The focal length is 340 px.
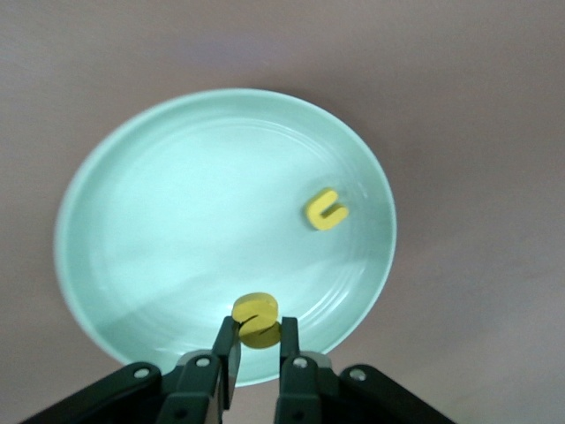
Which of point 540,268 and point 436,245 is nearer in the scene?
point 436,245

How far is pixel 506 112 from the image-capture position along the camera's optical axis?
233mm

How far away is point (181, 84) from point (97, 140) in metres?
0.06

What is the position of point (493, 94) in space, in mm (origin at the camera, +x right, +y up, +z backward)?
(139, 79, -225)

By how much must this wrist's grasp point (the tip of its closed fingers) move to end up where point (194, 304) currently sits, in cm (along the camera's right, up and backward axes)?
(-5.1, -0.2, -6.9)

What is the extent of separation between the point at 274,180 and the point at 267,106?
48mm

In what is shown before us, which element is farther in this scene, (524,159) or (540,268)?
(540,268)

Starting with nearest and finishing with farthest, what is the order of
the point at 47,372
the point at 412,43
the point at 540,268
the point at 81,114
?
the point at 81,114
the point at 412,43
the point at 47,372
the point at 540,268

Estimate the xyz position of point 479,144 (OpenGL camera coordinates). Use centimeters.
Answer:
(13.7, 4.8, -23.8)

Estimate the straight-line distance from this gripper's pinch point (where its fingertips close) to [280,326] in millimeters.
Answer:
16

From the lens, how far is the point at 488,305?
30.5cm

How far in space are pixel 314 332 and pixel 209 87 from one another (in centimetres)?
18.3

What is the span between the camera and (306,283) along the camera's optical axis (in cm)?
24.7

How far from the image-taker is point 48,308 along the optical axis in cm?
21.7

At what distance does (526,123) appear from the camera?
23.9 cm

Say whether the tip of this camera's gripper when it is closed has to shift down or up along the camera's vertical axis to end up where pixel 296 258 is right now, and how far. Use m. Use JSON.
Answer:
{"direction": "up", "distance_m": 0.029}

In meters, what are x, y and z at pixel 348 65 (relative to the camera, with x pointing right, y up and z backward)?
(0.037, 0.086, -0.198)

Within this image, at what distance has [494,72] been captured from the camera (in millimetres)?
220

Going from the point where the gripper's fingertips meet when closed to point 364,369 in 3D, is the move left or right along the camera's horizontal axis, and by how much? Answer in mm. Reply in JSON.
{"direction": "right", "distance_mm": 36}

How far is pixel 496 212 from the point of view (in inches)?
10.43

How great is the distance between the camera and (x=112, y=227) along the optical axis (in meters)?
0.20

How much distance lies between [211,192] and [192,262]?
50mm

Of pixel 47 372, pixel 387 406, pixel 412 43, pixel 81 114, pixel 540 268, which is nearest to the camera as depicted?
pixel 387 406

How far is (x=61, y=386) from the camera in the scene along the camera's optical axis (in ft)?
0.79

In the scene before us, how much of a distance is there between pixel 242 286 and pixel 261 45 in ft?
0.50

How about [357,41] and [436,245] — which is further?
[436,245]

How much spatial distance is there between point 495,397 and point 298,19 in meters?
0.41
